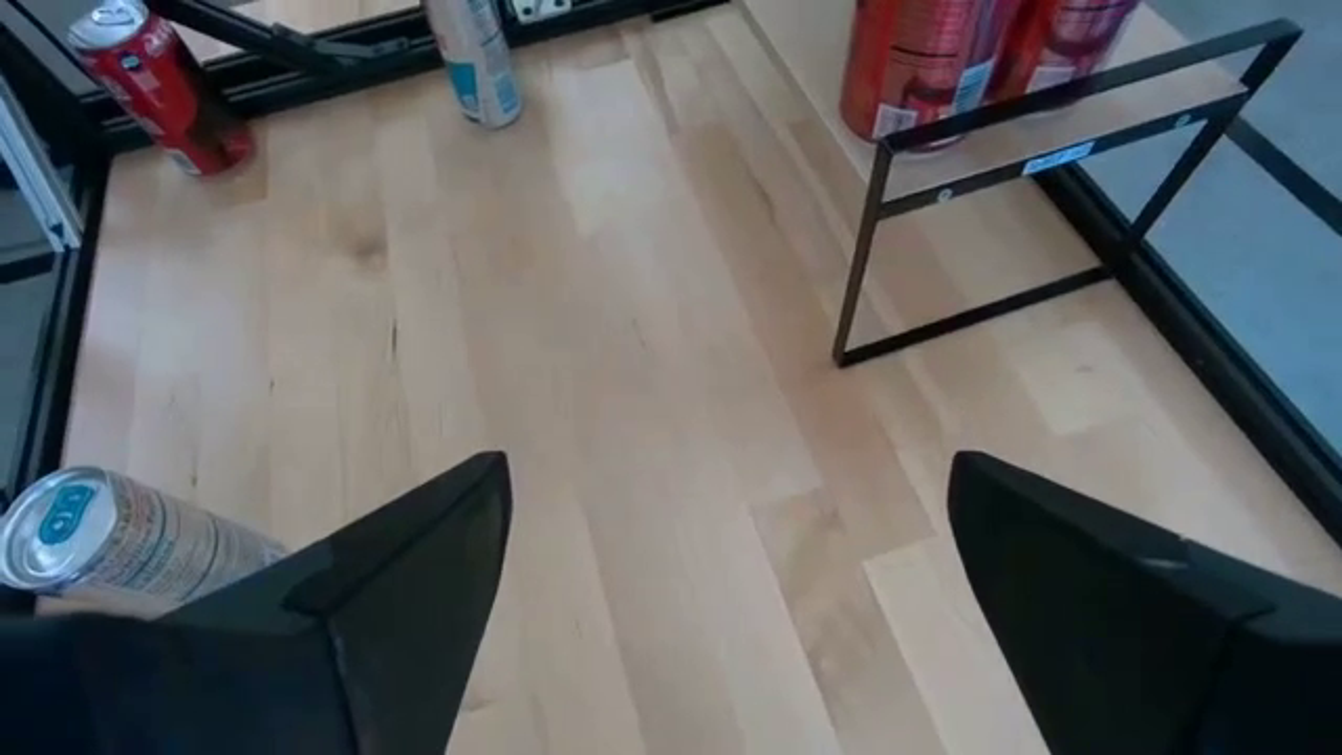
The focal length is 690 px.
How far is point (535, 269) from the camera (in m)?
0.50
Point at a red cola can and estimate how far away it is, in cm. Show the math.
Location: (925, 49)
Edges: (846, 70), (992, 70)
Apparent span = 992 - 846 = 146 px
True span ≈ 6.1 cm
Depth = focal length × true span / apparent span = 690 × 6.1 / 146 = 28.8 cm
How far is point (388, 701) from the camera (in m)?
0.07
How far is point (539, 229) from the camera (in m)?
0.52
